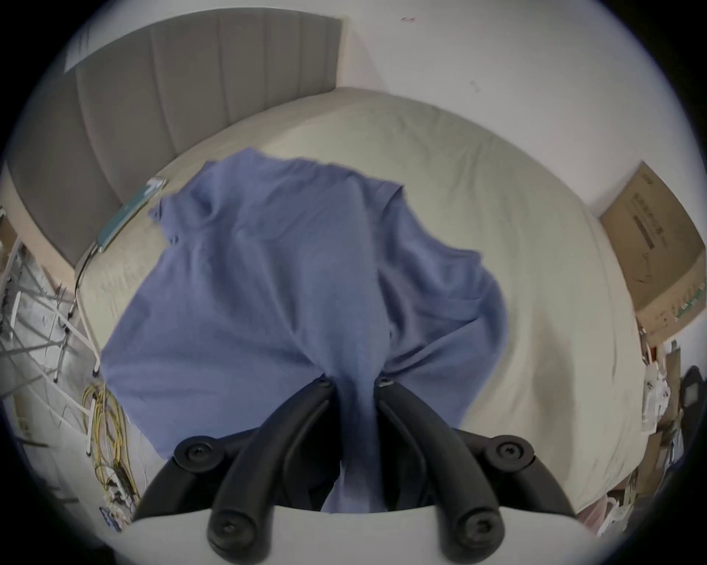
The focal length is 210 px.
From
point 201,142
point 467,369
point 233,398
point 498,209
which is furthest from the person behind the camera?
point 201,142

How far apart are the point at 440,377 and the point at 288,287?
134mm

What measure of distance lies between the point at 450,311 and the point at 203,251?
23.5cm

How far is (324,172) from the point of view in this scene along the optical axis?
242 millimetres

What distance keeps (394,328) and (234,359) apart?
12.3 centimetres

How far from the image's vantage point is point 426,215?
0.781 feet

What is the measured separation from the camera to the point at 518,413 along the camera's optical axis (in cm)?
13.5

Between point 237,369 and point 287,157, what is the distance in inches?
11.82

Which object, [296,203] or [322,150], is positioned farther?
[322,150]

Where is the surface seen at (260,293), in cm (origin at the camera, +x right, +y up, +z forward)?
(-7.4, -0.8, 15.6)

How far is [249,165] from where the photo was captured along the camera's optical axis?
0.773 feet

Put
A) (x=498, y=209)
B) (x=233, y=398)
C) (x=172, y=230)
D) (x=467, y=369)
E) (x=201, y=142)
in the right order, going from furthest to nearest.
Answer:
1. (x=201, y=142)
2. (x=498, y=209)
3. (x=172, y=230)
4. (x=467, y=369)
5. (x=233, y=398)

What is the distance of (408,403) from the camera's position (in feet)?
0.23

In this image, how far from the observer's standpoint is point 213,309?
0.14 metres

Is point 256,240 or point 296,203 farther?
point 296,203

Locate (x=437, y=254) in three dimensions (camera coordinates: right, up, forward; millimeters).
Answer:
(85, 29, 202)

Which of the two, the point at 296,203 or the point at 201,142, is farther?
the point at 201,142

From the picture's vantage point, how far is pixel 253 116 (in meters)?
0.40

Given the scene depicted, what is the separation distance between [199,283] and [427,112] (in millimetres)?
796

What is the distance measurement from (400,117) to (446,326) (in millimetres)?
568

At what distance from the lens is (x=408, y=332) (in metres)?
0.15

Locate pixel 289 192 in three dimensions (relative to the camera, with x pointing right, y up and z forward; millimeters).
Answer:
(-73, 104, 218)

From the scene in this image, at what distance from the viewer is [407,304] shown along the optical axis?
0.538ft
